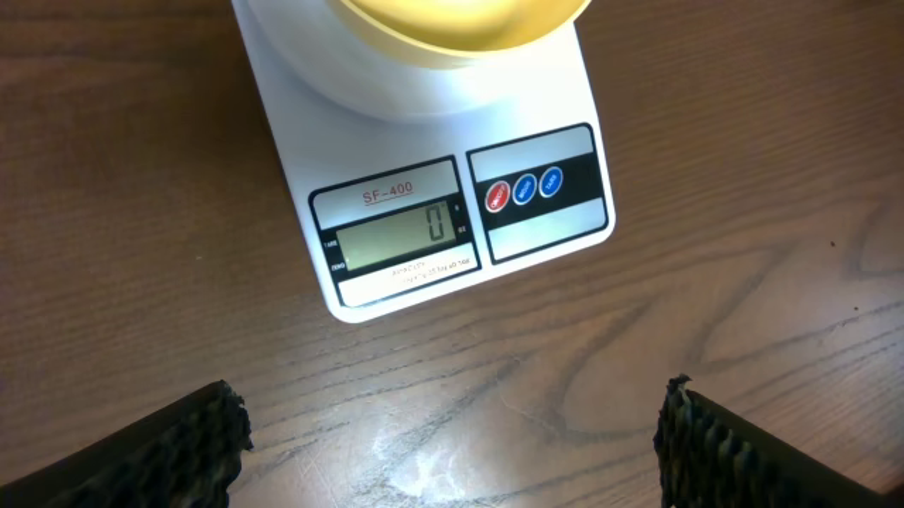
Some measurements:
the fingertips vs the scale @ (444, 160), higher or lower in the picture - Lower
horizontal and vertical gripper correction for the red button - 0.9 in right; 0.1 in up
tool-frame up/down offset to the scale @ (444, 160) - 0.7 in up
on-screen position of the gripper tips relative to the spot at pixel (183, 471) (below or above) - Above
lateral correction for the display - Left
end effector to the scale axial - 5.4 in
